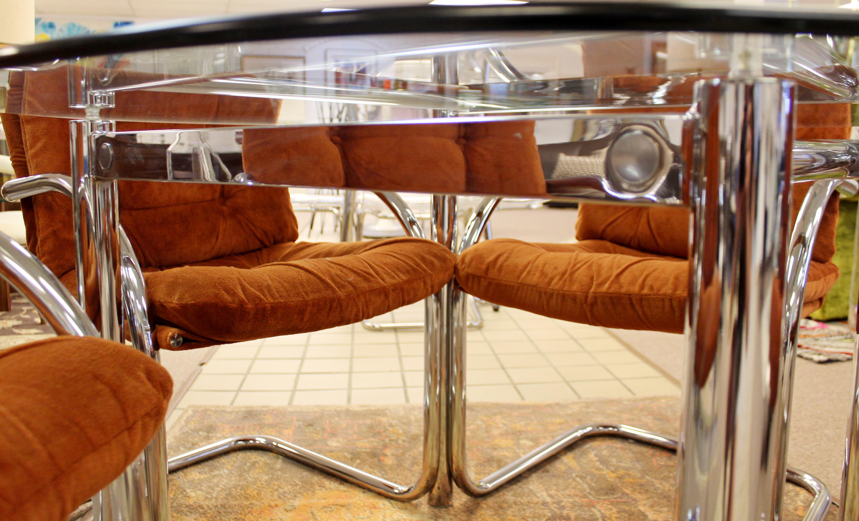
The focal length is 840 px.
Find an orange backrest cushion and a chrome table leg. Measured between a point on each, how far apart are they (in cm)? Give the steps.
Orange backrest cushion: at (676, 219), depth ≈ 134.7 cm
Chrome table leg: at (445, 336), depth ≈ 121.7 cm
Offset across the image ≈ 41.4 cm
Depth offset = 134.7 - 121.7 = 13.0 cm
Total distance = √(offset across the image² + depth offset²) = √(41.4² + 13.0²) = 43.4 cm
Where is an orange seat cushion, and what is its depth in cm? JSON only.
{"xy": [595, 282], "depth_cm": 104.6}
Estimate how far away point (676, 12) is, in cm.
53.6
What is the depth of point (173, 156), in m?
0.785
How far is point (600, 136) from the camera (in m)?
0.627
